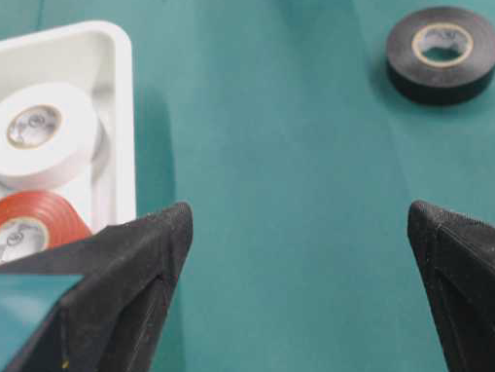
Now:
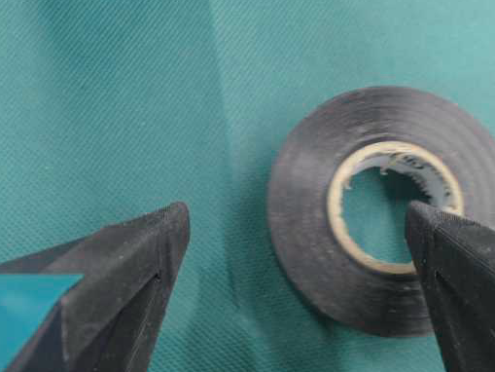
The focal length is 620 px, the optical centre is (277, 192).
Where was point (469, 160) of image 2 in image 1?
[469, 26]
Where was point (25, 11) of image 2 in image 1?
[268, 13]
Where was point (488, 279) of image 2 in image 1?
on the gripper
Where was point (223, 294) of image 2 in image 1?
[367, 96]
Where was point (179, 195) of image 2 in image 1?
[343, 65]
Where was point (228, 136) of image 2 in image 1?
[362, 44]
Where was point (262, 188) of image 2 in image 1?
[379, 59]
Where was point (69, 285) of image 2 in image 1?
on the gripper
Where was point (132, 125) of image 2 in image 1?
[319, 45]
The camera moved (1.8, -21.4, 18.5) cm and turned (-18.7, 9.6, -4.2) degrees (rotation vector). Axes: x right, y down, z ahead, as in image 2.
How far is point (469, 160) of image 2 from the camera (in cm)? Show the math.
In image 1: (469, 26)
Lens distortion: small
Corrected for the turn = (469, 26) rotated by (18.7, -9.6, 4.2) degrees = (400, -195)
Disparity in y = -195 - 160 = -355 px
Pixels from centre = -195 - 192 = -387 px
Depth = (focal length * move down - pixels from centre * move ahead) / disparity = (620 * (-21.4) - (-387) * 18.5) / (-355) = (-13268 - (-7159.5)) / (-355) = -6108.5 / (-355) = 17.2 cm
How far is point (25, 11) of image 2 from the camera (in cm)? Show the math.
In image 1: (268, 13)
Lens distortion: small
Corrected for the turn = (268, 13) rotated by (18.7, -9.6, 4.2) degrees = (175, -249)
Disparity in y = -249 - 11 = -260 px
Pixels from centre = -249 - 192 = -441 px
Depth = (focal length * move down - pixels from centre * move ahead) / disparity = (620 * (-21.4) - (-441) * 18.5) / (-260) = (-13268 - (-8158.5)) / (-260) = -5109.5 / (-260) = 19.7 cm
